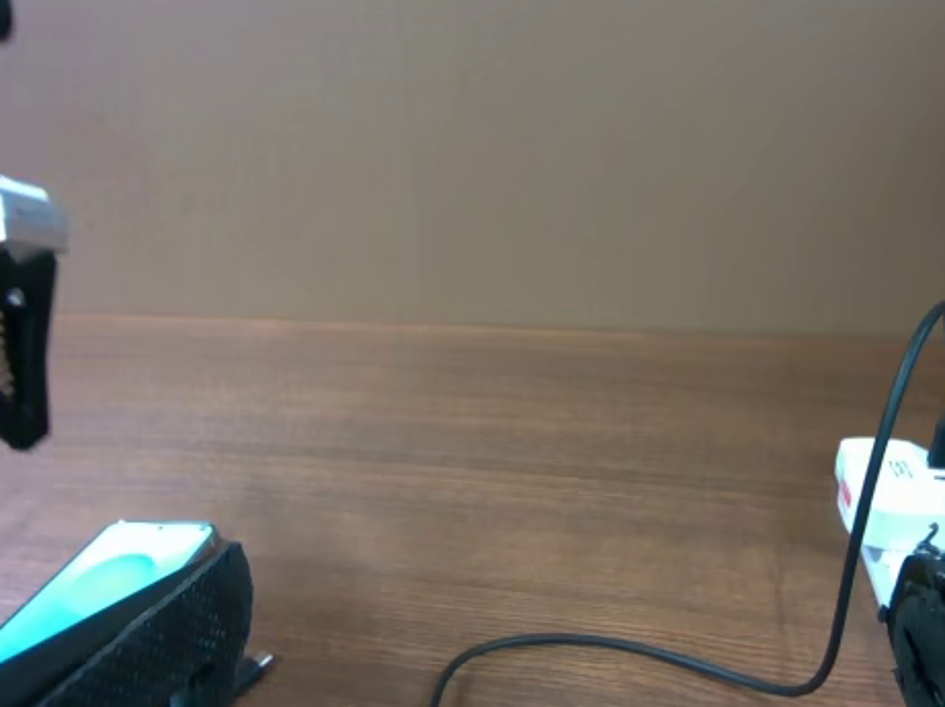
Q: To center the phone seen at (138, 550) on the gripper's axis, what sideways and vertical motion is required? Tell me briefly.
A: Move 0.242 m left and 0.186 m down.
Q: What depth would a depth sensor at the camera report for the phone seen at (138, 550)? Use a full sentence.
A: The phone seen at (138, 550) has a depth from the camera of 0.366 m.
